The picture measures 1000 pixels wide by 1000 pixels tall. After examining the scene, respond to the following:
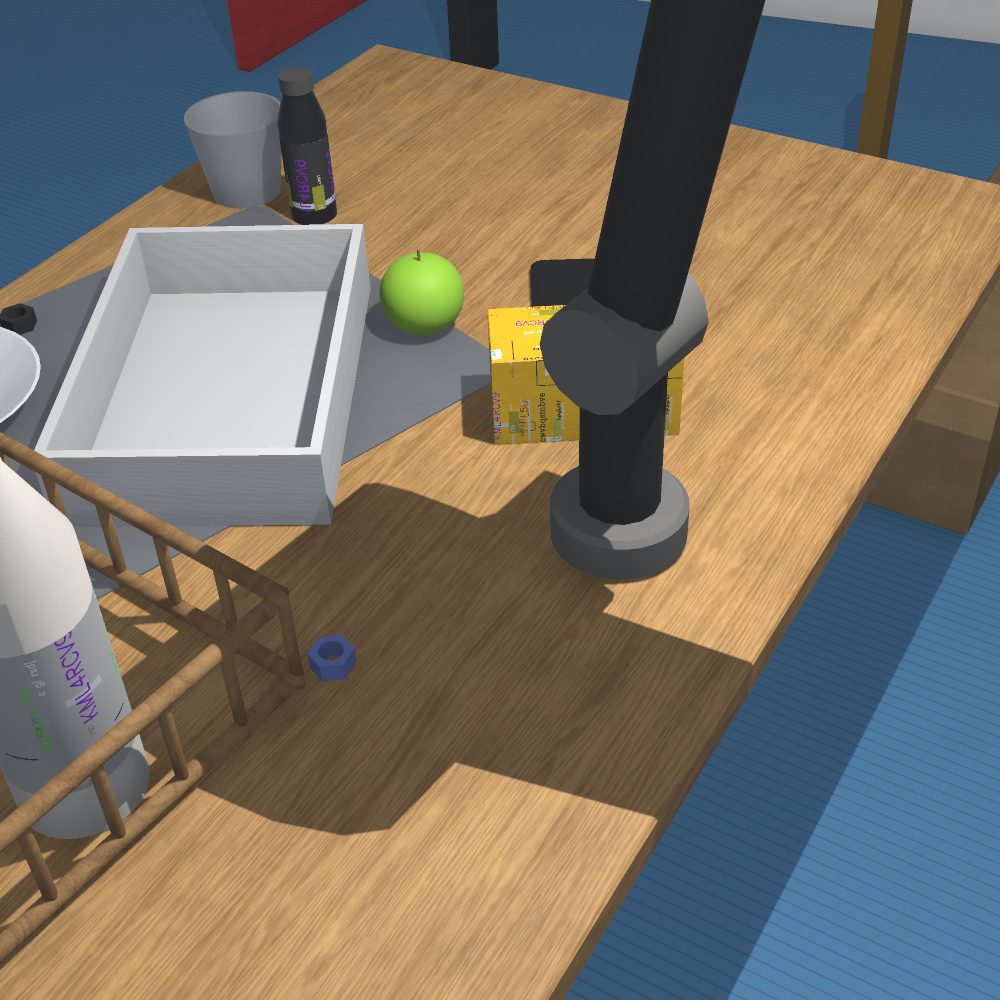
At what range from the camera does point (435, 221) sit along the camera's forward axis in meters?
1.29

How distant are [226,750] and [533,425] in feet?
1.14

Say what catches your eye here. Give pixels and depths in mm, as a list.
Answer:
- cup (241, 156): 1278 mm

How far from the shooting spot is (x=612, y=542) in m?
0.91

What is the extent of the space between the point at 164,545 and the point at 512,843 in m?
0.29

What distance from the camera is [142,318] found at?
3.871ft

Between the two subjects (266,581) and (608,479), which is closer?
(266,581)

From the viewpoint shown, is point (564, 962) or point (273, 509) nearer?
point (564, 962)

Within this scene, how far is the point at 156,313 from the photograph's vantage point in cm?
118.5

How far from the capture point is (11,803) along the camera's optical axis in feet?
2.66

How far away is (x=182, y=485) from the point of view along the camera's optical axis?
96.0 centimetres

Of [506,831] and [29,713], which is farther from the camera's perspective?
[506,831]

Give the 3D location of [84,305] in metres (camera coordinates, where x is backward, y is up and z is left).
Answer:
(-1.204, 0.167, 0.357)

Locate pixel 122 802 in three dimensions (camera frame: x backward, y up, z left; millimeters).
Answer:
(-791, -171, 213)

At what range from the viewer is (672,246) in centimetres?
77.3

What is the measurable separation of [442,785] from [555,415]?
32.3 centimetres

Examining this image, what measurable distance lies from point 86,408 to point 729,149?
69.1 cm

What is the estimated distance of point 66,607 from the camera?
0.69 meters
